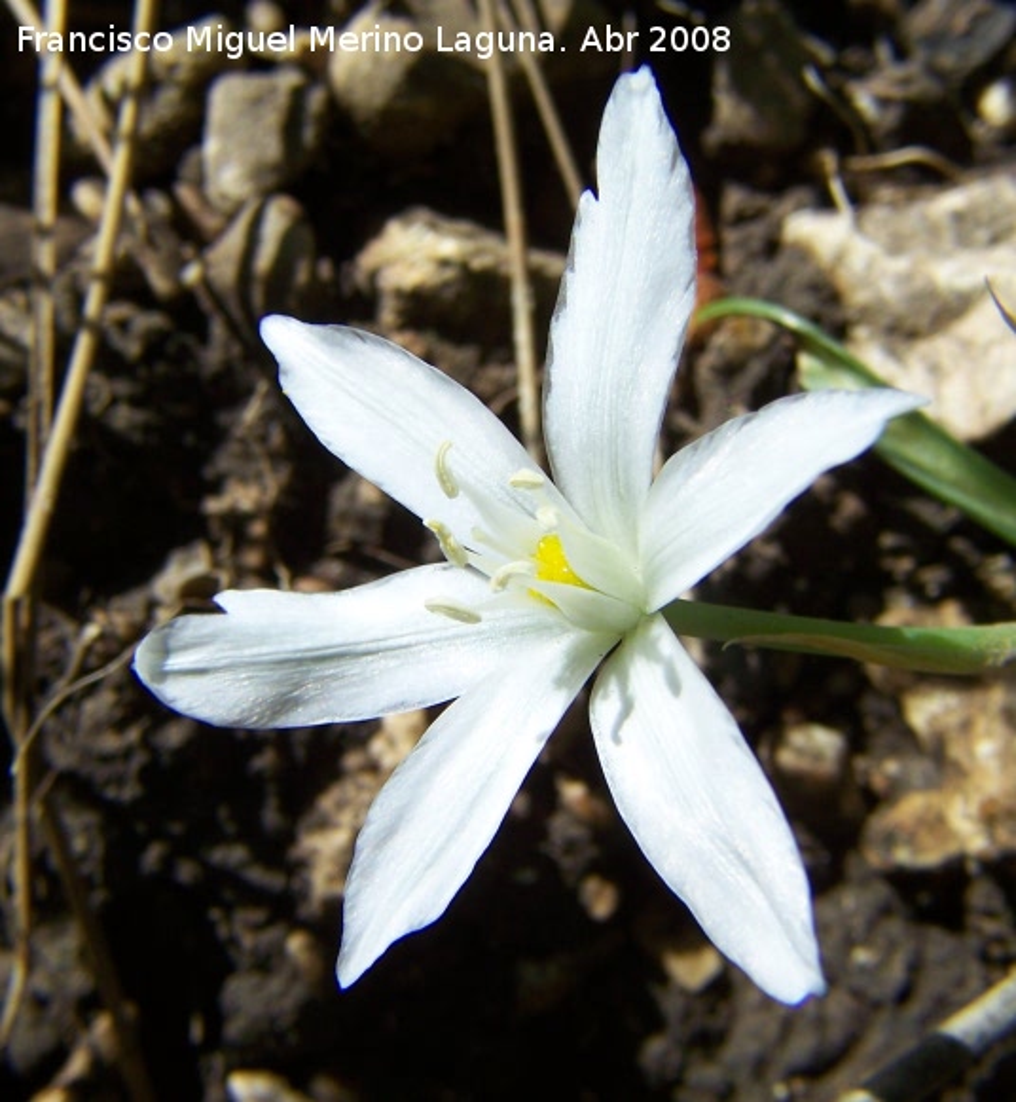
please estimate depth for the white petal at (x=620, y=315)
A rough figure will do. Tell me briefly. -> Estimated at 3 inches.
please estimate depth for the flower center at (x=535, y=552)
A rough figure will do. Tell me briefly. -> Estimated at 3 inches.
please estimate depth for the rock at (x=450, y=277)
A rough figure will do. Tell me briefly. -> Estimated at 4 inches.
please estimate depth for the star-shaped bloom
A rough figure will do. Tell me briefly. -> Estimated at 3 inches.
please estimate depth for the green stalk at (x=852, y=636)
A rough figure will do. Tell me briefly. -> Estimated at 3 inches.
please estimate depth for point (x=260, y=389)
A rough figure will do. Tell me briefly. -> Estimated at 4 inches.
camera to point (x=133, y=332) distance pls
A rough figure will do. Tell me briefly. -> About 4 inches.
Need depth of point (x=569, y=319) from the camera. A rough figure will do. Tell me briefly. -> It's about 3 inches away.
